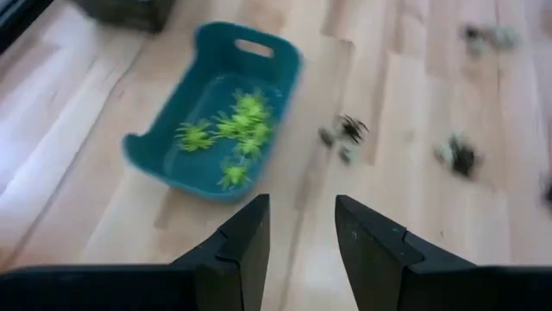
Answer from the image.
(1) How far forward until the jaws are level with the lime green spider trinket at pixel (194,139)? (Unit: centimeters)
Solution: About 15.1 cm.
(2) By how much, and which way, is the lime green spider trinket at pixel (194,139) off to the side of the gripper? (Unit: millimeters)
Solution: Left by 88 mm.
